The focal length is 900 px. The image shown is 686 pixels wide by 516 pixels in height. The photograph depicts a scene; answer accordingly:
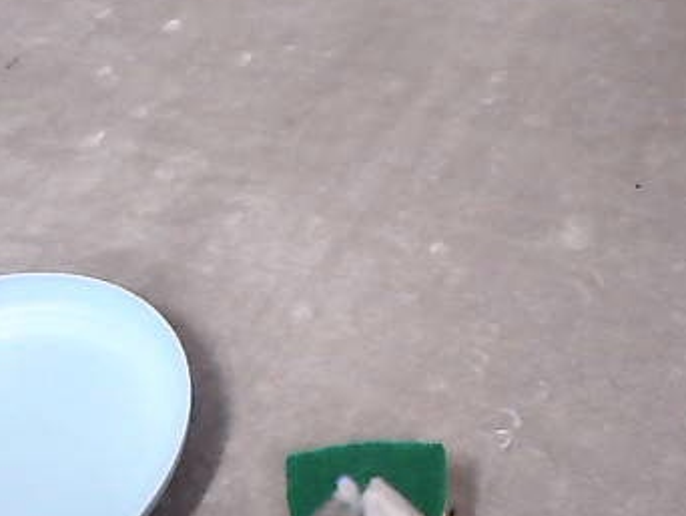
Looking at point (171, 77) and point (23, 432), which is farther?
point (171, 77)

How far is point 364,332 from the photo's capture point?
1.524 feet

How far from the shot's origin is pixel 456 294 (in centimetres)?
47.7

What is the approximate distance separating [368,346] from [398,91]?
0.224 m

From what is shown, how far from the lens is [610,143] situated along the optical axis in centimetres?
55.2

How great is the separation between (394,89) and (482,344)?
0.762 ft

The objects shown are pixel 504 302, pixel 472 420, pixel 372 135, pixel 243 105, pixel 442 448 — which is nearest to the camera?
pixel 442 448

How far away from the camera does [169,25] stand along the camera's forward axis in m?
0.712

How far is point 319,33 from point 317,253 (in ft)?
0.769

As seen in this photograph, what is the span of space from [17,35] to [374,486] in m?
0.679

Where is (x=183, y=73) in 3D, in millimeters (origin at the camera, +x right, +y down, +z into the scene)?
(-113, -131, 661)

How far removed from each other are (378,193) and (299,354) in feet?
0.422

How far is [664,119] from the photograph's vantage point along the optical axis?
0.562m

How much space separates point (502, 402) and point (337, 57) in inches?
12.72

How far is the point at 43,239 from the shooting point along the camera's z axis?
0.546 metres

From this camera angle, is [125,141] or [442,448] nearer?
[442,448]

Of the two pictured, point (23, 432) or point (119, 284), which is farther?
point (119, 284)

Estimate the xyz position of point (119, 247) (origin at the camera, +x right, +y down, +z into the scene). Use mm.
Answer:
(-130, -5, 533)

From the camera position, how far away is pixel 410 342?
45.6 cm

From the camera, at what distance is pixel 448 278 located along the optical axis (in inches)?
19.15

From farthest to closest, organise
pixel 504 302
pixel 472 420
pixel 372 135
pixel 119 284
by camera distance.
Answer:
pixel 372 135 → pixel 119 284 → pixel 504 302 → pixel 472 420

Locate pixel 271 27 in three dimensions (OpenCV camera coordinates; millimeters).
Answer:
(-53, -171, 696)

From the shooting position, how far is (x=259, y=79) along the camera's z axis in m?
0.644
